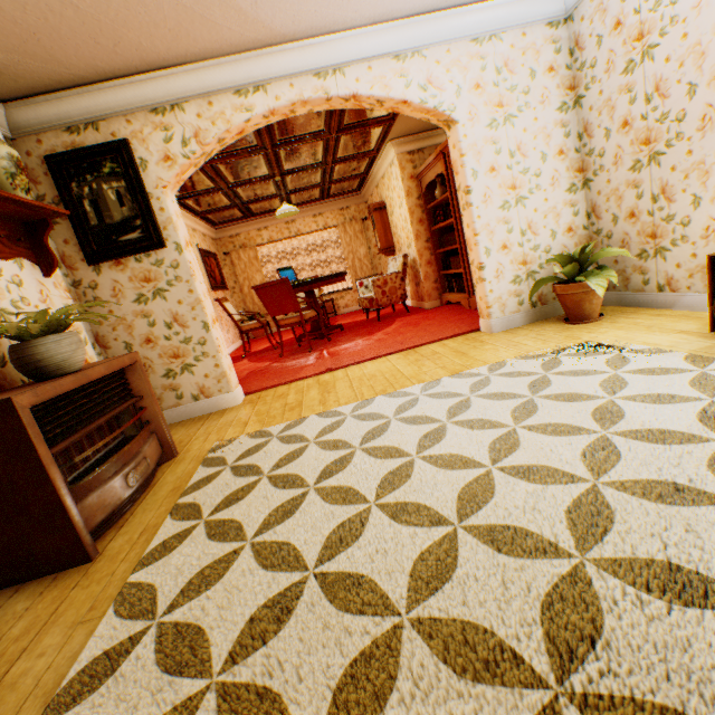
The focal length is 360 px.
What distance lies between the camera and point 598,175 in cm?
375

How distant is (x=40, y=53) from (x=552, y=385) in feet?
14.6

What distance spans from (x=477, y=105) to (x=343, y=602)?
14.5 ft

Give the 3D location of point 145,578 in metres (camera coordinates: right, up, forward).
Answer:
(-0.91, -0.95, 1.54)

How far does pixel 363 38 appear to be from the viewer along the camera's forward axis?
11.0 feet

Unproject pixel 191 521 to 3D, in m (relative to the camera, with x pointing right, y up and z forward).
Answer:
(-0.88, -0.87, 1.90)

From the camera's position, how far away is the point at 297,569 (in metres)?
1.38

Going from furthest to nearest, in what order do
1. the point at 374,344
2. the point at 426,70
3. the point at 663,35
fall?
the point at 374,344 → the point at 426,70 → the point at 663,35

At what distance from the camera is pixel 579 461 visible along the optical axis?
61.2 inches

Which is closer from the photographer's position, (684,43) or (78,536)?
(78,536)

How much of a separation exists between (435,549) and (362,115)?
5687 millimetres

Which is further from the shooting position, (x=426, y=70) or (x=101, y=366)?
(x=426, y=70)

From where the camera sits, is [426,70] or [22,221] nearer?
[22,221]

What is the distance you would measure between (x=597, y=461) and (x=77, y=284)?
4.46 meters

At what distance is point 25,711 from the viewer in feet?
3.68

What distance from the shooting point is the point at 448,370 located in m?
3.29

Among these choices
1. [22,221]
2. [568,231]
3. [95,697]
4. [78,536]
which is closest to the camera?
[95,697]

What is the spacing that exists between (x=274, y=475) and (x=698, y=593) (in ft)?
6.02

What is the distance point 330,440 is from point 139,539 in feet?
3.82

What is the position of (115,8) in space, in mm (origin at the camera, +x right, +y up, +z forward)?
(-1683, 2430, 2488)

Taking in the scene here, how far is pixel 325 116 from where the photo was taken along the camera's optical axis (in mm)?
4848

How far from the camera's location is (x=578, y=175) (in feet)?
13.0

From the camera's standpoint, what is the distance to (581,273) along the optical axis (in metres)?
3.67
